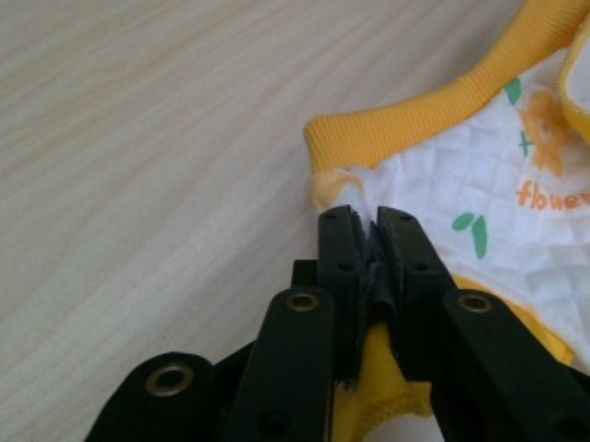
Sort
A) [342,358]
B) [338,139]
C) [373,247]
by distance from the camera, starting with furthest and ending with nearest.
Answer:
[338,139], [373,247], [342,358]

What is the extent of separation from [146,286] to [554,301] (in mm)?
133

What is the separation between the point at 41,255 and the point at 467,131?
156 mm

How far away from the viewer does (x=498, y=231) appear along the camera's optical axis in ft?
0.44

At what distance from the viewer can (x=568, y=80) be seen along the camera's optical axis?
0.11 meters

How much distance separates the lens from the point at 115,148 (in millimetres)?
164

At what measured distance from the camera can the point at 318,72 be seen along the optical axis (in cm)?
17.7

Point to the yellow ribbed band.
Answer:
(419, 118)

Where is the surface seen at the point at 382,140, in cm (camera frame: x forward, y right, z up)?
(13.2, 2.9, 2.7)

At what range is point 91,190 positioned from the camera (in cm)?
15.7

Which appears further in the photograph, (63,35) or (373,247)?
(63,35)

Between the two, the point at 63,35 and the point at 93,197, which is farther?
the point at 63,35

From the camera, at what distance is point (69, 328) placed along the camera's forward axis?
5.48 inches

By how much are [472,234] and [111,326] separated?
0.412ft

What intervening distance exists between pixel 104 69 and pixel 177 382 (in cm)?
15.9

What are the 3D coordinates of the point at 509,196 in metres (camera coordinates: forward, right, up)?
(0.137, 0.077, 0.009)

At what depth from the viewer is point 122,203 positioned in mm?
155

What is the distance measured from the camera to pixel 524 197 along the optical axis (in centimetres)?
13.9
